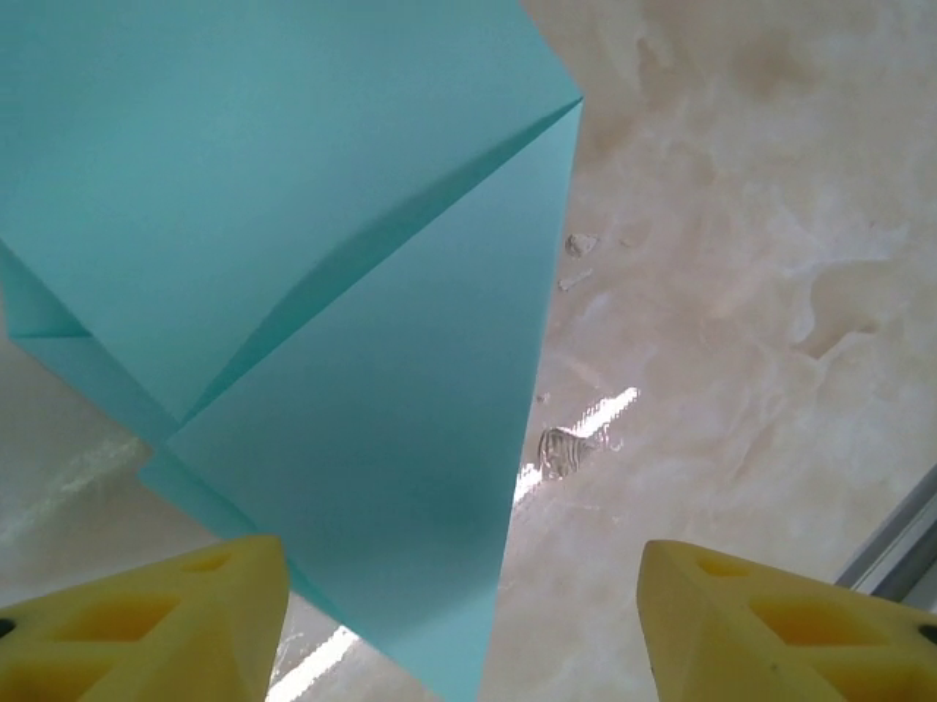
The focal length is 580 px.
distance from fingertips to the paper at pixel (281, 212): 6.5 cm.
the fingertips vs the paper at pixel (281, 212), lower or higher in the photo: Lower.
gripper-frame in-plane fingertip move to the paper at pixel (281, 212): Left 3.0 cm and up 5.2 cm.
